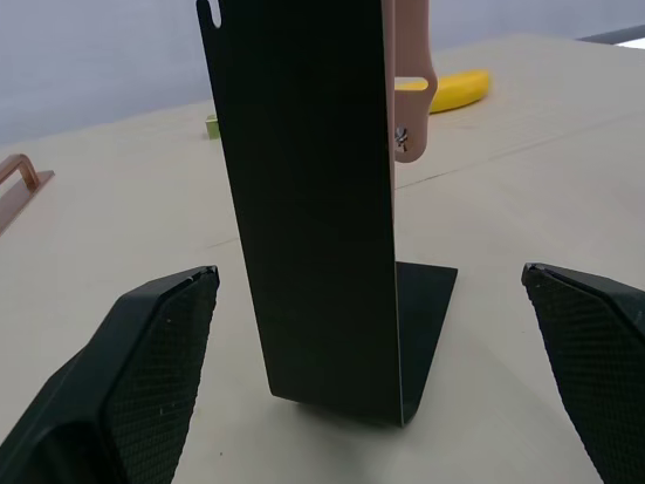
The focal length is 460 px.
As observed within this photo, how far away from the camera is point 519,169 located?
13.87 inches

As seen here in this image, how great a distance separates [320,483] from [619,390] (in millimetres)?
120

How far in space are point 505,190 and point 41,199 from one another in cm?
39.7

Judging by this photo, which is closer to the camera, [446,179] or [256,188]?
[256,188]

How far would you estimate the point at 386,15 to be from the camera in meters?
0.095

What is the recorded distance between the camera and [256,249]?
13.8cm

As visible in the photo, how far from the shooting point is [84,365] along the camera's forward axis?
0.207 feet

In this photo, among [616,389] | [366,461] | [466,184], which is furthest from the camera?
[466,184]

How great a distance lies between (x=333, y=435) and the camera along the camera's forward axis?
0.176 m

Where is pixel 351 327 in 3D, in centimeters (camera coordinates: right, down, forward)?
(0.9, 2.6, 14.0)

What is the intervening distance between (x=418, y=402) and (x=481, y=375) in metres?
0.034

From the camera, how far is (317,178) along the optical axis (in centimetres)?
11.8

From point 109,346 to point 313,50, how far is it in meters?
0.072

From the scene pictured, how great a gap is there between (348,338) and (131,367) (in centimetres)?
8.8

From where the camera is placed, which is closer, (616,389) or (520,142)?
(616,389)

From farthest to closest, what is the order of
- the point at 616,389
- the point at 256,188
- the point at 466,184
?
the point at 466,184
the point at 256,188
the point at 616,389

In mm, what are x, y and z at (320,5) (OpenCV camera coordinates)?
(0, -50, 96)

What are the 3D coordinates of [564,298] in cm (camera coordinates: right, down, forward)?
(4.6, 1.1, 8.5)

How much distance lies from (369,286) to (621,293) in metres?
0.067

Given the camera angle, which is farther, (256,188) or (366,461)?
(366,461)

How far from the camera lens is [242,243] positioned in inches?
5.46

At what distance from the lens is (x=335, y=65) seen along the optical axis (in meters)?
0.100

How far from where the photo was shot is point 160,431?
72 millimetres
